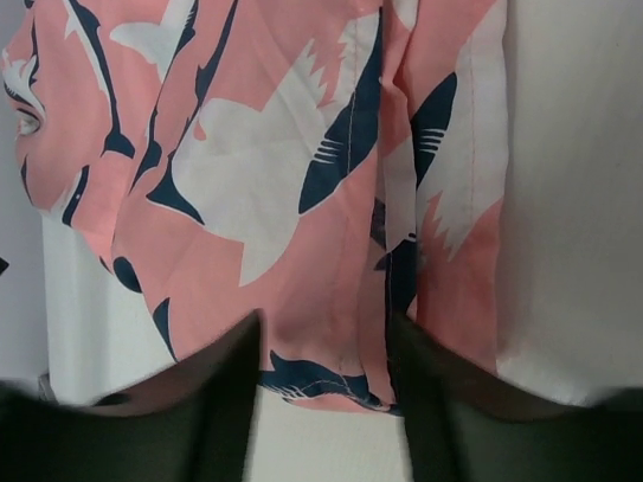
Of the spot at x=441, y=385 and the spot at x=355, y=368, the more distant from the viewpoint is the spot at x=355, y=368.
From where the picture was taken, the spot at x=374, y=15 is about 6.0 inches away.
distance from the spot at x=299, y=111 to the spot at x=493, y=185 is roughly 2.8 inches
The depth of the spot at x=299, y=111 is 6.4 inches.
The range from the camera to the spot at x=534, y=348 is 5.9 inches.
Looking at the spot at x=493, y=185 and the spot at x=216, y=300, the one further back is the spot at x=216, y=300.
